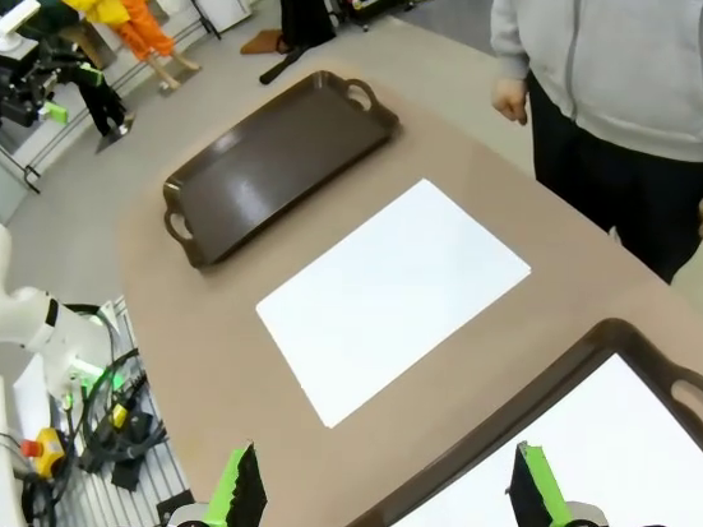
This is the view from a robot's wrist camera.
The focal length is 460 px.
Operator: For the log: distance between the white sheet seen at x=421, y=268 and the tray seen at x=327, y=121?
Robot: about 36.6 cm
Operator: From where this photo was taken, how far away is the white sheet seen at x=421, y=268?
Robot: about 56.2 cm
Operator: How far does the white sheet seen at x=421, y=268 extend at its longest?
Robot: about 29.3 cm
